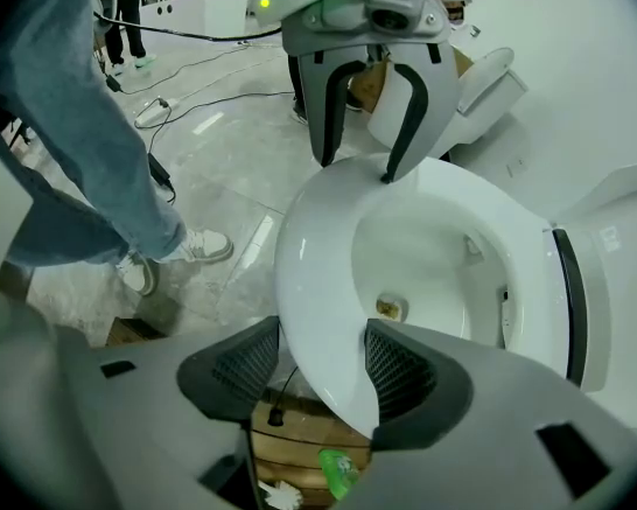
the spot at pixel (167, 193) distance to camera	51.4 cm
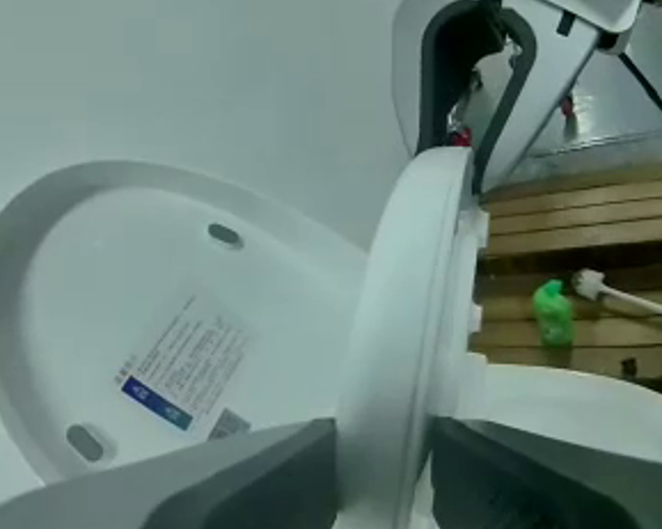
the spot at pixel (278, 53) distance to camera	59.9 cm
